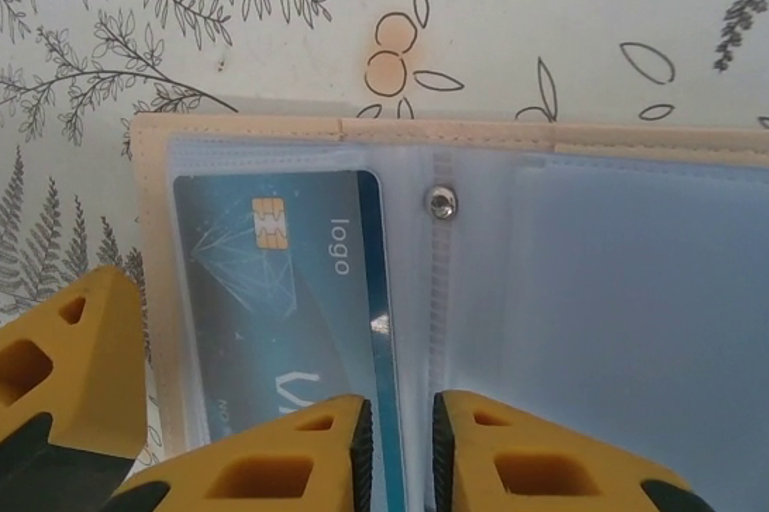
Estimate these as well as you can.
<question>Which side of centre would the card holder seen at (654, 304) appear on in a copy of this photo wrongly mirrored left-to-right once, left or right?</question>
<answer>left</answer>
<question>Of the two sideways gaps around the card holder seen at (654, 304), is the gap to the left border the larger one?</question>
<answer>yes</answer>
